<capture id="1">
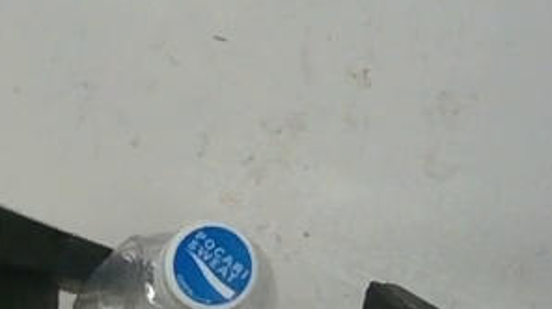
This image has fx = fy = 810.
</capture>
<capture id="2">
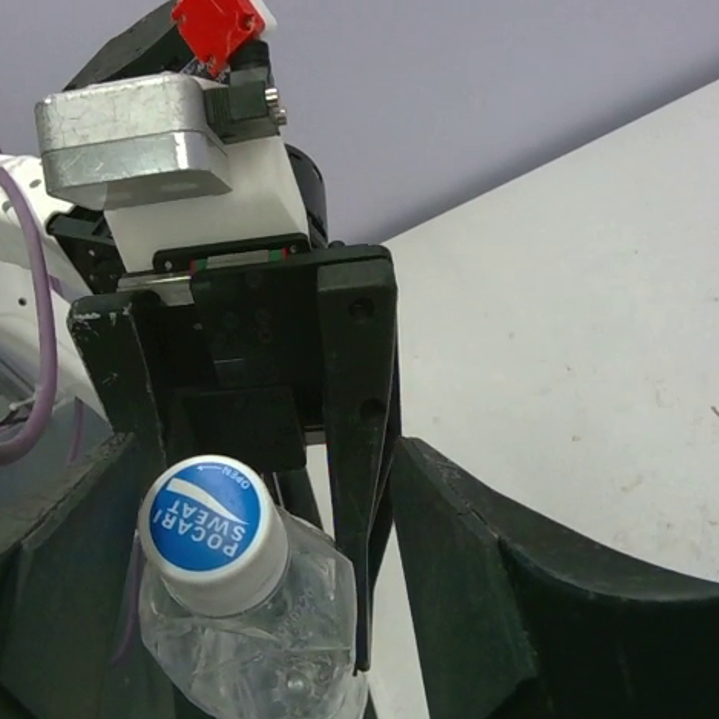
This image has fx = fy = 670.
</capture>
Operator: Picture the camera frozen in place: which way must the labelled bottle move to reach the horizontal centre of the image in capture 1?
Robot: right
